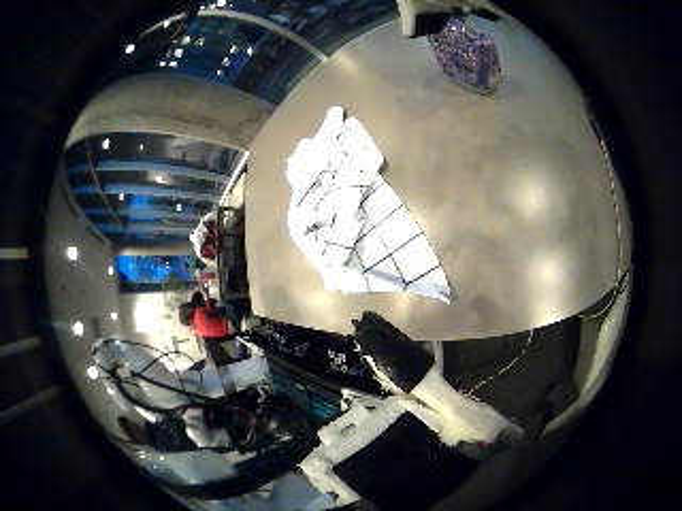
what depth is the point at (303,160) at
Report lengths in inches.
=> 14.8 in
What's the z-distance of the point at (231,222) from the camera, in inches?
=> 85.5 in
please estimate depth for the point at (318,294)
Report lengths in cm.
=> 35.8 cm
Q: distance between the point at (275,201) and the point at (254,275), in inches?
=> 12.5 in
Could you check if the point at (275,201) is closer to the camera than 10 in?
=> no
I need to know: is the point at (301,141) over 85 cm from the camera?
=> no
